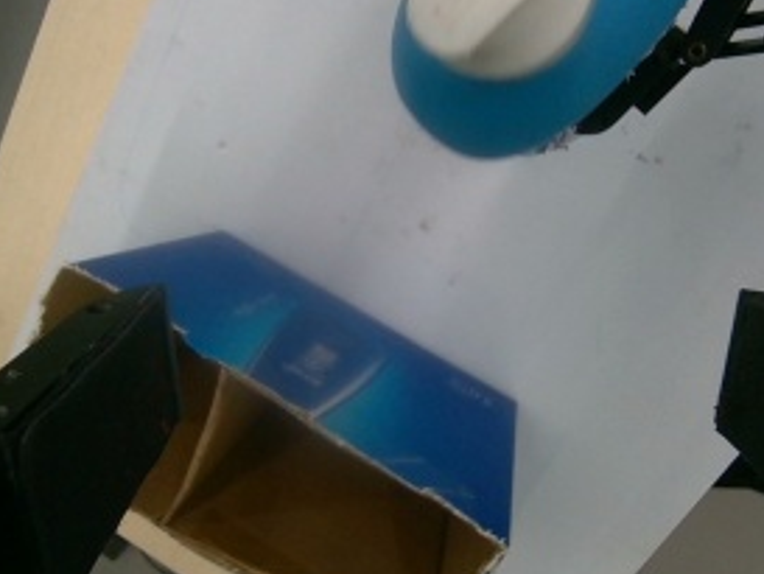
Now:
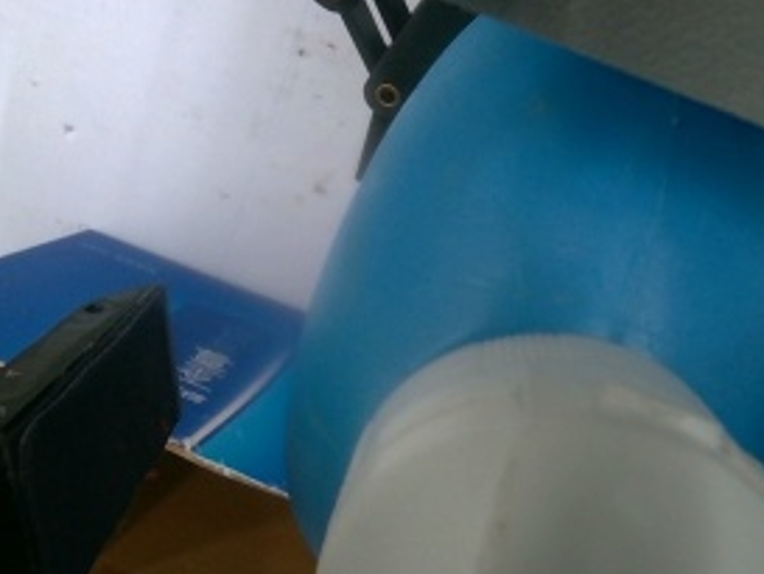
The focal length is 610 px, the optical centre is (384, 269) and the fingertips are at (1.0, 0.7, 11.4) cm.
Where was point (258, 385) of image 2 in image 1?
[363, 379]
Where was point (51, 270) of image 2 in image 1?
[200, 260]
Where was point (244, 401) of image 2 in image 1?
[352, 392]
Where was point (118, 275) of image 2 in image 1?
[247, 275]
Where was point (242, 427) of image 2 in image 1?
[350, 411]
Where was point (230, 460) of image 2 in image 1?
[344, 434]
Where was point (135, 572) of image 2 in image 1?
[236, 520]
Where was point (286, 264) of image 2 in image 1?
[390, 289]
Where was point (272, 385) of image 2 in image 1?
[374, 381]
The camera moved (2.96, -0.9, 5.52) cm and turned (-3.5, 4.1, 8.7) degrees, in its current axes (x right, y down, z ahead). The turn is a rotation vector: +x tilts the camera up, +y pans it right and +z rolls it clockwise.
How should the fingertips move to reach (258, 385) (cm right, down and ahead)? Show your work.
In image 1: (363, 379)
Lens distortion: small
Corrected for the turn = (363, 379) rotated by (3.5, -4.1, -8.7) degrees = (334, 347)
Parallax in x = 334 - 258 = 76 px
Pixels from centre = 334 - 384 = -50 px
Depth = (focal length * move right - pixels from centre * move ahead) / parallax = (610 * 2.96 - (-50) * 5.52) / 76 = (1805.6 - (-276)) / 76 = 2081.6 / 76 = 27.4 cm
Right of the camera = (x - centre x) * depth / focal length = (258 - 384) * 27.4 / 610 = -5.7 cm
Down from the camera = (y - centre y) * depth / focal length = (385 - 269) * 27.4 / 610 = 5.2 cm
Offset = (right, down, depth) - fingertips = (-5.7, 5.2, 27.4) - (1.0, 0.7, 11.4) = (-6.7, 4.5, 16.0) cm
Between the fingers? no
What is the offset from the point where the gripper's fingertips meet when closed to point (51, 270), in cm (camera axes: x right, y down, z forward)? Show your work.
In image 1: (200, 260)
Lens distortion: small
Corrected for the turn = (200, 260) rotated by (3.5, -4.1, -8.7) degrees = (149, 254)
Parallax in x = 149 - 51 = 98 px
Pixels from centre = 149 - 384 = -235 px
Depth = (focal length * move right - pixels from centre * move ahead) / parallax = (610 * 2.96 - (-235) * 5.52) / 98 = (1805.6 - (-1297.2)) / 98 = 3102.8 / 98 = 31.7 cm
Right of the camera = (x - centre x) * depth / focal length = (51 - 384) * 31.7 / 610 = -17.3 cm
Down from the camera = (y - centre y) * depth / focal length = (270 - 269) * 31.7 / 610 = 0.1 cm
Offset = (right, down, depth) - fingertips = (-17.3, 0.1, 31.7) - (1.0, 0.7, 11.4) = (-18.3, -0.6, 20.3) cm
Between the fingers? no
